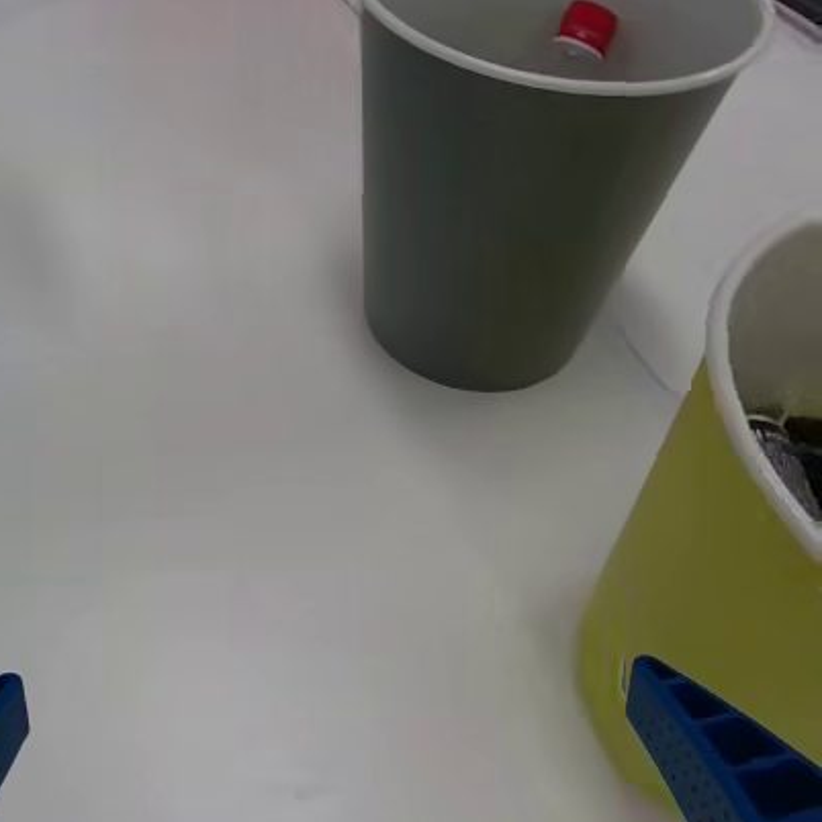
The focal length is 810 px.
Which would take more wrapping paper to cover completely, the gray bin at (x=493, y=221) or the red cap at (x=596, y=27)?
a: the gray bin
b: the red cap
a
If a short strip of tape had to go all the way around its width, which is it more likely to reach around, the gray bin at (x=493, y=221) or the red cap at (x=596, y=27)?
a: the gray bin
b: the red cap
b
